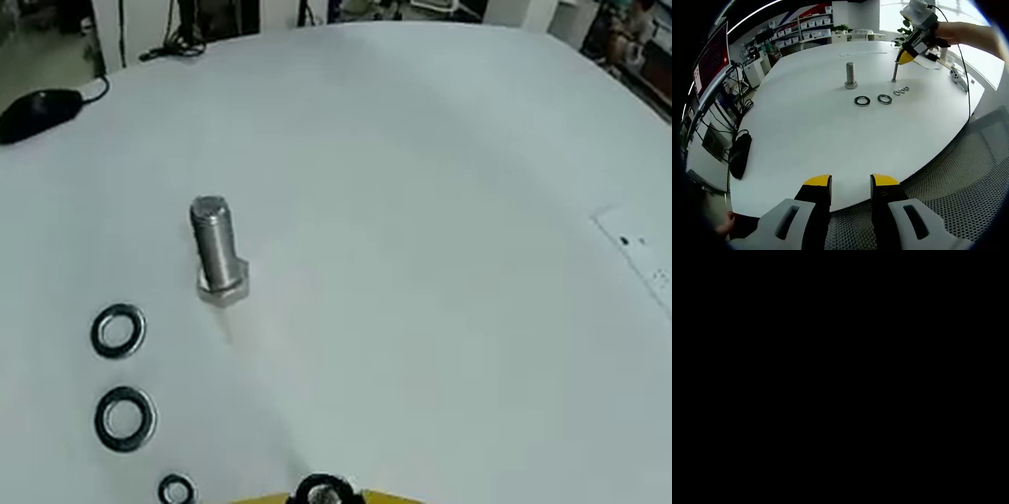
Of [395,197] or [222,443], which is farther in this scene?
[395,197]

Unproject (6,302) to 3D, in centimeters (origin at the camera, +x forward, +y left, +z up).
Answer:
(20.5, 22.7, -2.5)

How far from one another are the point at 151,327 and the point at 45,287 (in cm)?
9.2

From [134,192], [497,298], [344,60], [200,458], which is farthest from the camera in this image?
[344,60]

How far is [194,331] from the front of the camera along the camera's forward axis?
0.690 feet

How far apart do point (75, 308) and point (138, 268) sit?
1.96 inches

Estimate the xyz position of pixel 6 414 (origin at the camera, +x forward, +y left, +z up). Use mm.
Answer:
(159, 194, -86)

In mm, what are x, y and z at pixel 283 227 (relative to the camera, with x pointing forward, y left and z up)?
(265, 34, 17)

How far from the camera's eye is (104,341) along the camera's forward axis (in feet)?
0.652

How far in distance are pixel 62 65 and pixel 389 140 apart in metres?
3.000

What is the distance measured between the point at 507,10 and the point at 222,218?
366.2 centimetres

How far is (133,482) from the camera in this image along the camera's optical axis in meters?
0.153

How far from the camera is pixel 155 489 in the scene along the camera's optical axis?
153 millimetres

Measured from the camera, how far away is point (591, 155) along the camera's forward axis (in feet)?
1.323

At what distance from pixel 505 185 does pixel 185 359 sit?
0.288 m

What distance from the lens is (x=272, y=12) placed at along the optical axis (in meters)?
1.811

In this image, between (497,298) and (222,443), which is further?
(497,298)

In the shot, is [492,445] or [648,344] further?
[648,344]

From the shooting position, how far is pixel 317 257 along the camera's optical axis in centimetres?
25.1

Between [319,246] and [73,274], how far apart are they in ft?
0.553

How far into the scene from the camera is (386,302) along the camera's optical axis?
236 mm

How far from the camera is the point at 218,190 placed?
0.284 meters

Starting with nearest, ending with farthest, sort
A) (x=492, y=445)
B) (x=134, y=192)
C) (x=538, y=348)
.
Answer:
1. (x=492, y=445)
2. (x=538, y=348)
3. (x=134, y=192)
